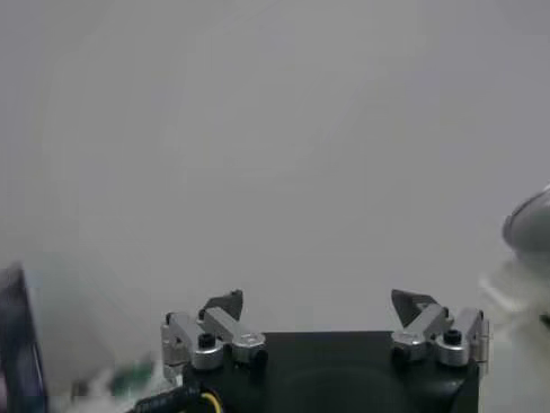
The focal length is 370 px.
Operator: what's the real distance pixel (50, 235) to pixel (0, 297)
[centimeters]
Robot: 13.2 centimeters
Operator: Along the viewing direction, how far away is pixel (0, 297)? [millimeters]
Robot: 678 millimeters
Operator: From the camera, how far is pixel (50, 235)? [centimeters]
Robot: 74.4 centimeters
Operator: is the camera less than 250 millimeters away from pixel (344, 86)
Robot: nope
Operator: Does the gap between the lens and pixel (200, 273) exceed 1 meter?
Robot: nope
